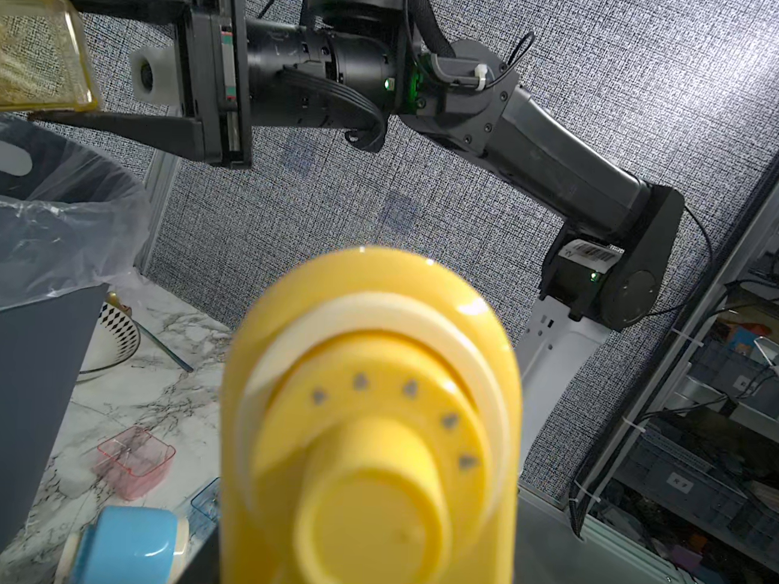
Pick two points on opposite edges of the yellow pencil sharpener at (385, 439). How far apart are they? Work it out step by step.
Real span ≈ 4.7 cm
Edges: (221, 438), (518, 440)
Span in the image = √((518 − 221)² + (440 − 438)²) = 297 px
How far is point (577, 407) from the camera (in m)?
0.712
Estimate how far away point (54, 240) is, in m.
0.210
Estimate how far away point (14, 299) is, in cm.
20.7
